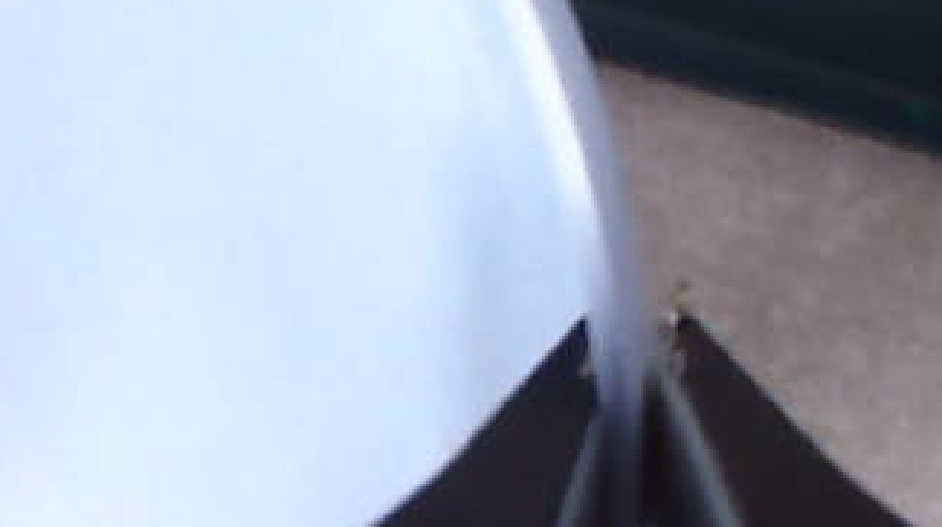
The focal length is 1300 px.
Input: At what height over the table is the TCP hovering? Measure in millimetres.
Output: Around 175 mm
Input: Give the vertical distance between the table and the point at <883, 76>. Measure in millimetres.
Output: Around 0 mm
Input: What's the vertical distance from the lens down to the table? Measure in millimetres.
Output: Around 309 mm
